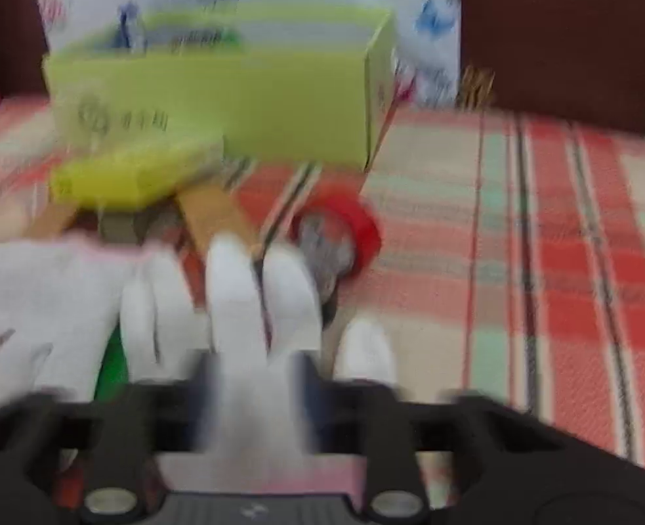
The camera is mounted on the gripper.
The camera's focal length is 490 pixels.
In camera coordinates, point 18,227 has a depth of 30.6 cm.
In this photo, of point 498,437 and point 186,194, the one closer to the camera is point 498,437.
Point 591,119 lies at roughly 41.7 cm from the camera.
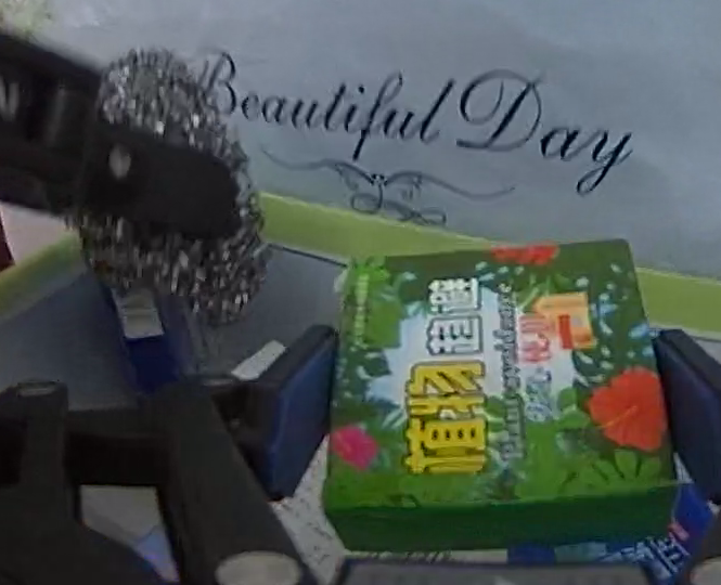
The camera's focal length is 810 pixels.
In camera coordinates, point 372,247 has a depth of 28.7 cm.
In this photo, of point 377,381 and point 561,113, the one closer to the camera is point 377,381.
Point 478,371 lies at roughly 12.9 cm from the camera.
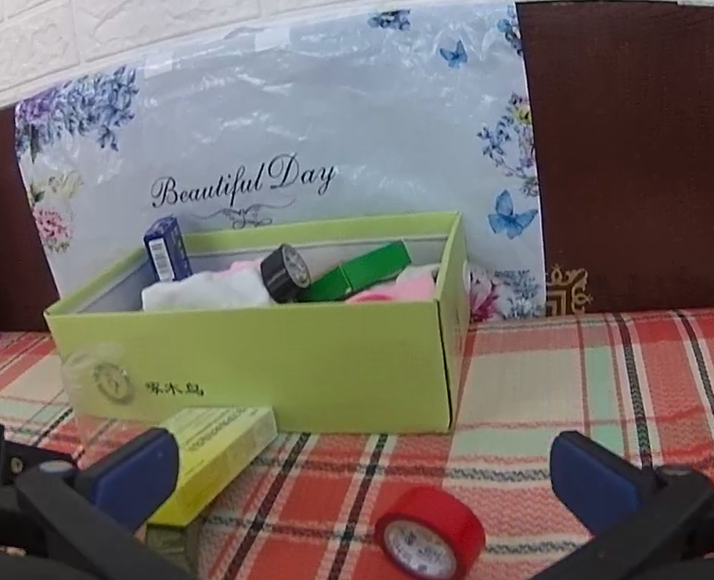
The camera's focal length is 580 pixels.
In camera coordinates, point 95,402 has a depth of 39.9 cm.
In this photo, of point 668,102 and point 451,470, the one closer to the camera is point 451,470.
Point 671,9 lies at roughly 34.7 cm from the camera.
